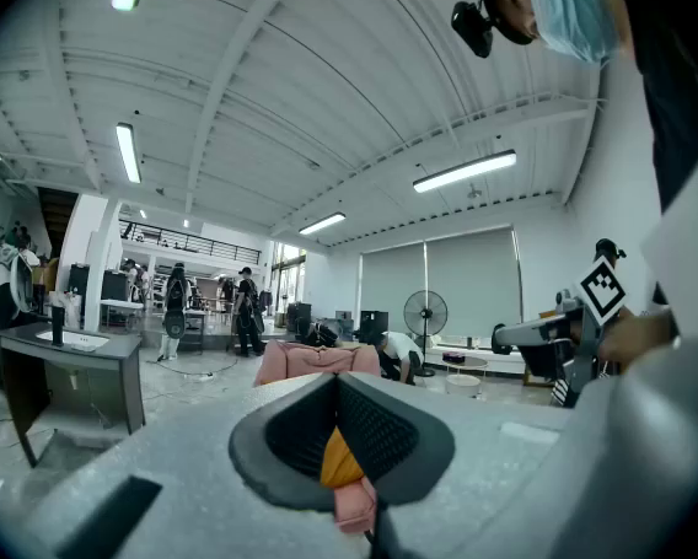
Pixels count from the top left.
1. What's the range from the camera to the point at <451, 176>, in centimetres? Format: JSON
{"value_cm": 185.4}
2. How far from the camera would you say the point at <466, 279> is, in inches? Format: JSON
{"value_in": 132.5}
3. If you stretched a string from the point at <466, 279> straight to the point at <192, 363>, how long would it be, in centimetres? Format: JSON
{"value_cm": 510.1}
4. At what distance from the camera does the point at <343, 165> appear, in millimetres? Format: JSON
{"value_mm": 2269}
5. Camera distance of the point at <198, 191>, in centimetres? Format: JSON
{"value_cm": 253.3}
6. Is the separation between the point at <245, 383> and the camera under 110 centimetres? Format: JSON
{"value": false}
